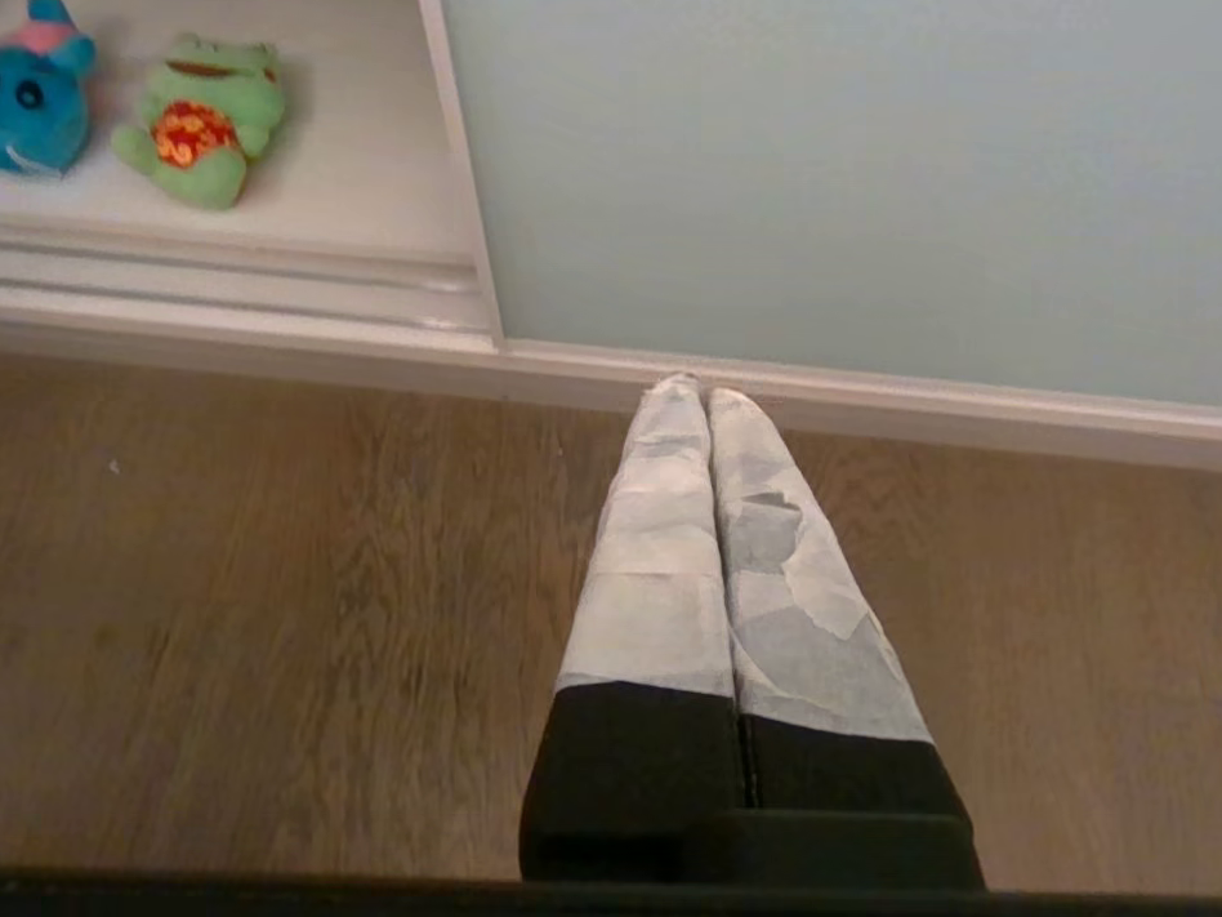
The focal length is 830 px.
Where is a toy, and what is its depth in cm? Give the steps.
Position in the image: (214, 99)
Opposite edges: (162, 190), (242, 45)
Apparent size = sqrt((242 - 162)^2 + (190 - 45)^2) = 166 px
Real size ≈ 15.3 cm
Distance from the camera = focal length * real size / apparent size = 830 * 15.3 / 166 = 76.5 cm
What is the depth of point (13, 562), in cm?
69.3
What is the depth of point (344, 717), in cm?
65.0
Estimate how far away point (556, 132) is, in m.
0.500
